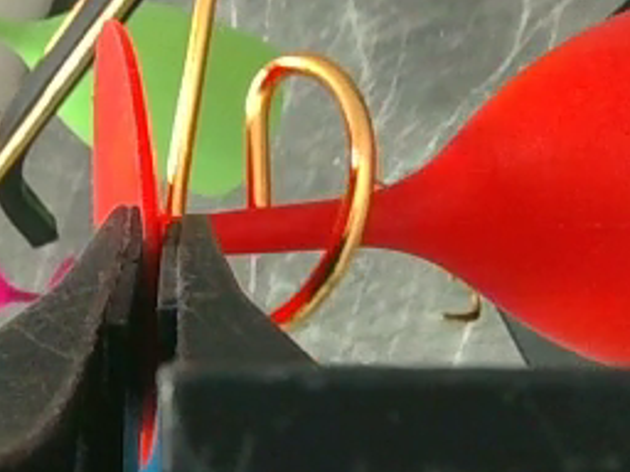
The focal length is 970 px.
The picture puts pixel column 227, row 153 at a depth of 439 mm.
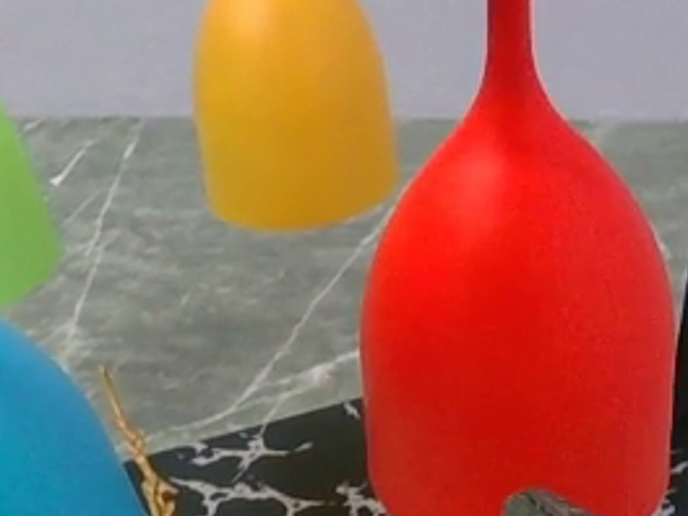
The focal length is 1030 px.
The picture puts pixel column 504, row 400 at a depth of 242 mm.
